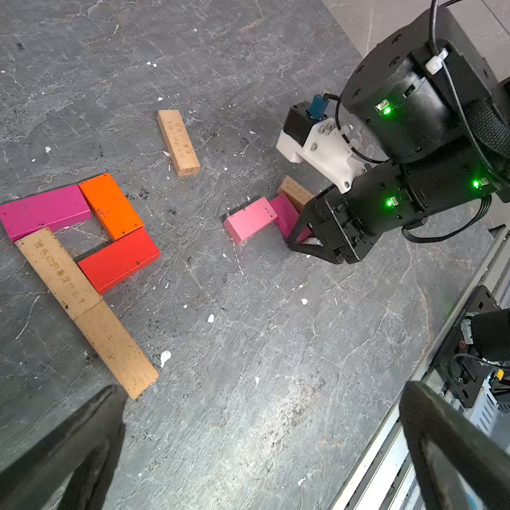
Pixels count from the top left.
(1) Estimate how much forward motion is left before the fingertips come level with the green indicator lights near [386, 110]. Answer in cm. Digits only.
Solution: 13.8
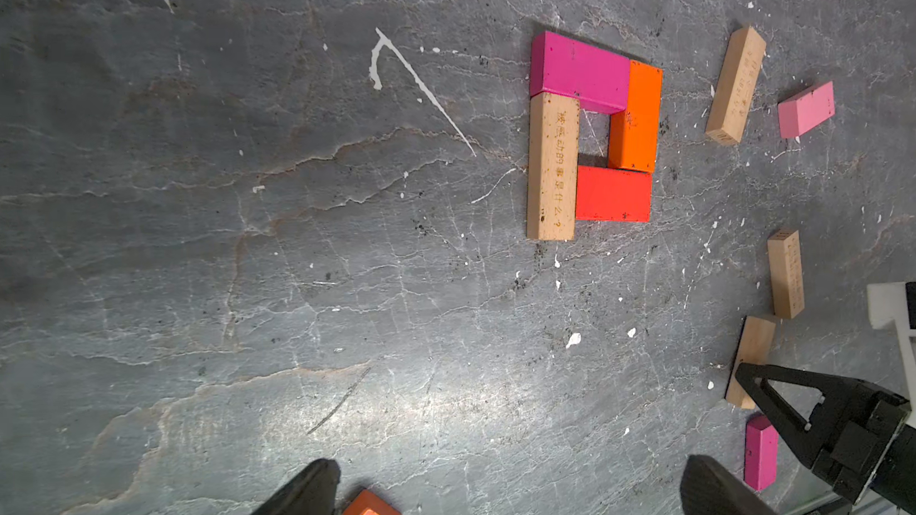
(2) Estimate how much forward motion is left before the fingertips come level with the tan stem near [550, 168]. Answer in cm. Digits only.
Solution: 14.9
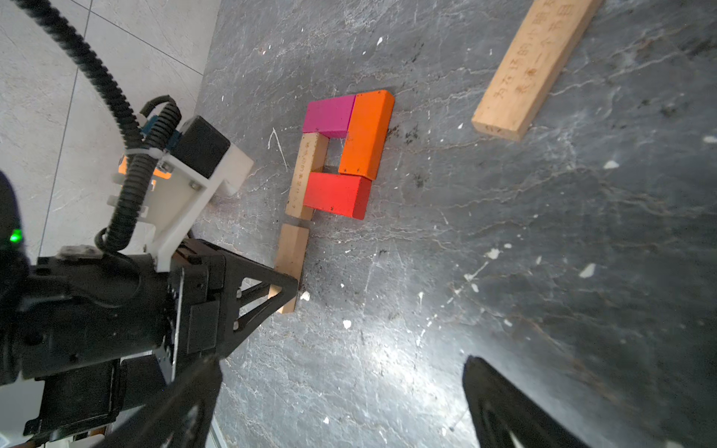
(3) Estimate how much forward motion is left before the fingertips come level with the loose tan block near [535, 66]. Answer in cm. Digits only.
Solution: 8.2
